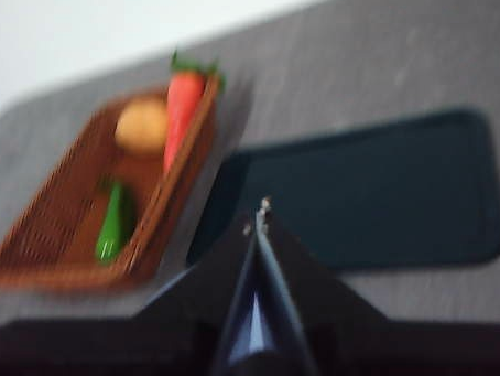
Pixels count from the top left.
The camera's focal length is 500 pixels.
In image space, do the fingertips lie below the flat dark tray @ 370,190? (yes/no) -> yes
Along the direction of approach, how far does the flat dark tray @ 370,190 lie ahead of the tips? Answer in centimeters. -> 27.0 cm
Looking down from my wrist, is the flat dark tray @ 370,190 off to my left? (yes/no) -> no
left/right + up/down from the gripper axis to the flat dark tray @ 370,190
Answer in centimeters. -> right by 9.7 cm, then down by 13.1 cm
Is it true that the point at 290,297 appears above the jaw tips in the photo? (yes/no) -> no
